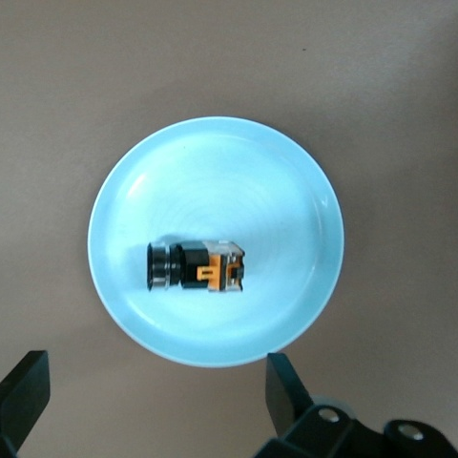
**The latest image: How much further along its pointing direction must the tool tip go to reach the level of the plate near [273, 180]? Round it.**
Approx. 12 cm.

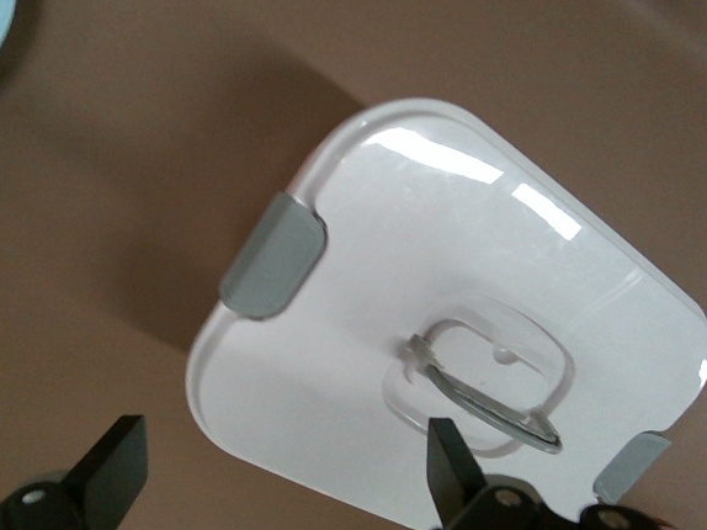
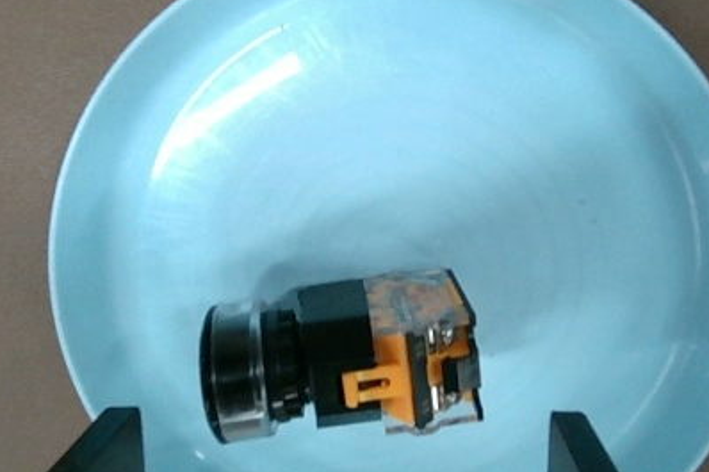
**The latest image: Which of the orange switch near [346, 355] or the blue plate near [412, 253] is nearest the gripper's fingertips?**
The orange switch.

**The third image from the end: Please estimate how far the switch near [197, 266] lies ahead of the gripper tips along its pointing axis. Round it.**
Approx. 9 cm.

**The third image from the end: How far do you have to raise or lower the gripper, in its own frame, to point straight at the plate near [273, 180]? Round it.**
9 cm up.

